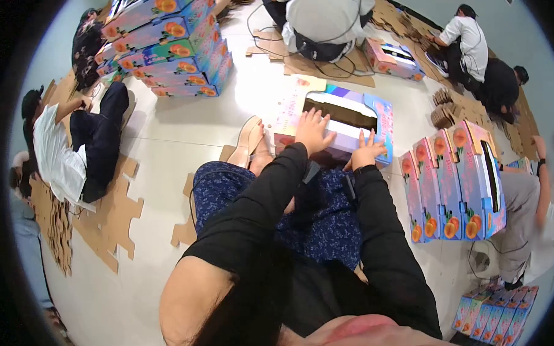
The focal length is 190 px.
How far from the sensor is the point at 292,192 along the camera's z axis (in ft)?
1.337

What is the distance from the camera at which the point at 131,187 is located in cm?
67.9

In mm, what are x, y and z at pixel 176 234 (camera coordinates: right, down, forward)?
(-401, 239, 632)

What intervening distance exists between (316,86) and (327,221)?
0.437m

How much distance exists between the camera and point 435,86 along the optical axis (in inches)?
34.05

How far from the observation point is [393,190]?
2.333 ft

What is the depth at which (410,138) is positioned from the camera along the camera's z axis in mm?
780

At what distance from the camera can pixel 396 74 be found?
2.724 ft

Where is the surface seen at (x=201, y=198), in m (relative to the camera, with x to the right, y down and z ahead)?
(-0.218, 0.072, 0.508)

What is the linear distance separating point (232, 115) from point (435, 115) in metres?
1.101

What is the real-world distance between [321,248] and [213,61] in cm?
81.2

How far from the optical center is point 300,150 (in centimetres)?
46.5

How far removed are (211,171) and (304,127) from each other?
29.6cm

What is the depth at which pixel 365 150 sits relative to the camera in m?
0.451

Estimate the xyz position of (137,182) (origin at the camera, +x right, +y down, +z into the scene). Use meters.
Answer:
(-0.649, 0.041, 0.688)

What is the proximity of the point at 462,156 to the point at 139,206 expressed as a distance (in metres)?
1.261

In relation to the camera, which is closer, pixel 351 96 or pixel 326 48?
pixel 351 96

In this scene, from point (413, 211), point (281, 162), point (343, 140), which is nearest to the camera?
point (281, 162)

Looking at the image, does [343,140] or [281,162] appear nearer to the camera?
[281,162]

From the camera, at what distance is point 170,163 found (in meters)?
0.709

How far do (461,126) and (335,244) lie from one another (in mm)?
565

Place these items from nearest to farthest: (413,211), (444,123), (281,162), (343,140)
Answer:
(281,162)
(343,140)
(413,211)
(444,123)
